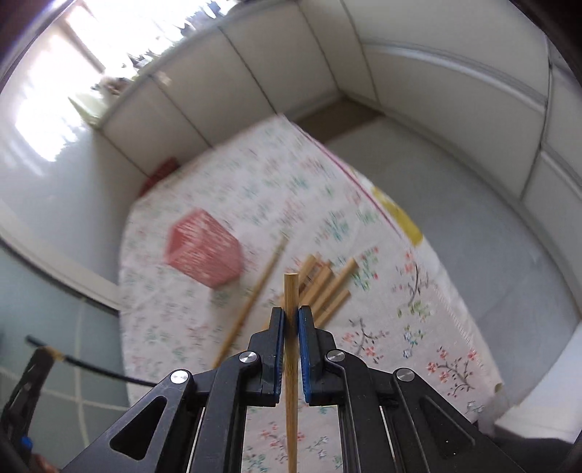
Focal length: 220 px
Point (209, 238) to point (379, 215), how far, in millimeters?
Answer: 216 mm.
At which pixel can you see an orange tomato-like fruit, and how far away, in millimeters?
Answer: I can't answer that: there isn't an orange tomato-like fruit in the photo.
